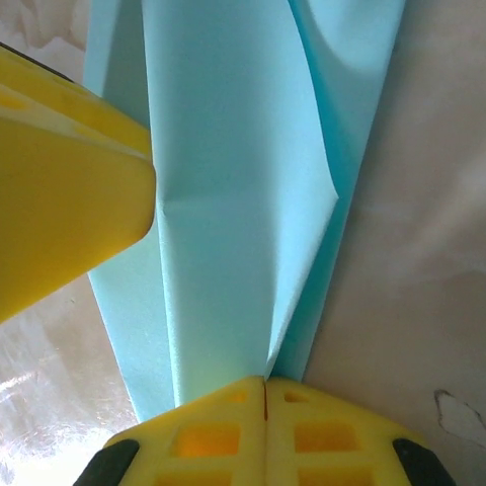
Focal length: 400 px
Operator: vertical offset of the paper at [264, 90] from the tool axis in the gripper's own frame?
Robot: 6.6 cm up
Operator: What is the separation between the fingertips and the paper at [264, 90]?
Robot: 6.9 cm
